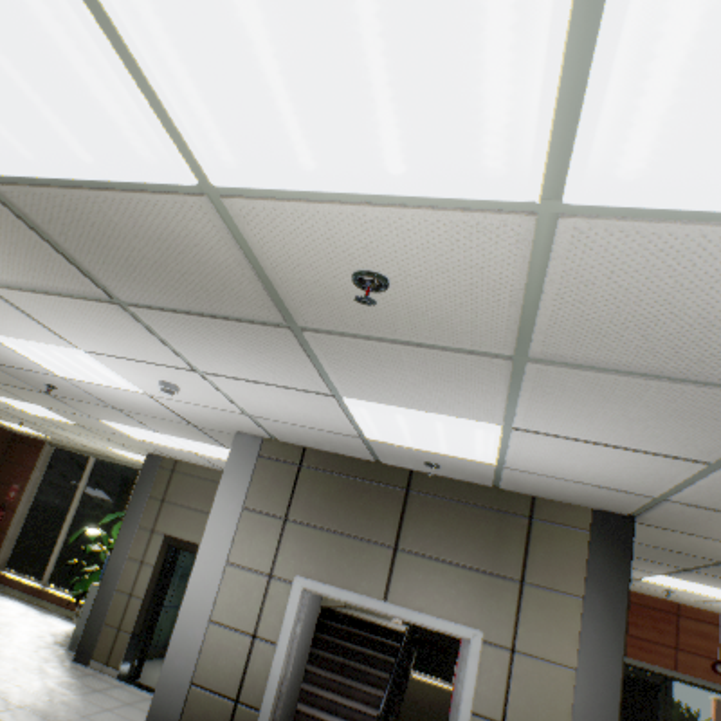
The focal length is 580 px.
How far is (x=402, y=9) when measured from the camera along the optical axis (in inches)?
43.0

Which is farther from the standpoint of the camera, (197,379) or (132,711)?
(132,711)

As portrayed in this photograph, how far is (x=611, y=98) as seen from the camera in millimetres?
1198

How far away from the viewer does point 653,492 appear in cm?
395

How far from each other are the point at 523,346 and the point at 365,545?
10.3 ft

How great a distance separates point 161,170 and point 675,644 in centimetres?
1092

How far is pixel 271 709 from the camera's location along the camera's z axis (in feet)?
15.0

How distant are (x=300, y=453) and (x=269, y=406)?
124 cm

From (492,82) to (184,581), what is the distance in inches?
442

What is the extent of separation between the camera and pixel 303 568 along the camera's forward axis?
16.4 feet

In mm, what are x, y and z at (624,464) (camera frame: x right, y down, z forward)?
(1475, 589, 3501)

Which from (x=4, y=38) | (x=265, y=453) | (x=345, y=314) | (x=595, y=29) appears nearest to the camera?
(x=595, y=29)

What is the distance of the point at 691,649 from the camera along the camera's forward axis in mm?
9686

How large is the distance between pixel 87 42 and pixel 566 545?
467 centimetres

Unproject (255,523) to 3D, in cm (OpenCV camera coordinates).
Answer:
(-99, 149, 520)

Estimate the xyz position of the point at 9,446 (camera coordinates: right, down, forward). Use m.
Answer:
(-8.55, 2.08, 13.11)

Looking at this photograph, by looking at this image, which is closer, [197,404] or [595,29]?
[595,29]

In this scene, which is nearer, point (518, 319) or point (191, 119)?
point (191, 119)

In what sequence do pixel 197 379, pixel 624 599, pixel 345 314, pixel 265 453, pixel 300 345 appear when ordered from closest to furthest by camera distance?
pixel 345 314 → pixel 300 345 → pixel 197 379 → pixel 624 599 → pixel 265 453

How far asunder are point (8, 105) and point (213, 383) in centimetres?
267

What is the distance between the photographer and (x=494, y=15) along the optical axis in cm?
107

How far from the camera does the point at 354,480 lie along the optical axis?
17.1 ft

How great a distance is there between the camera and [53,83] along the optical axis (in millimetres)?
1455
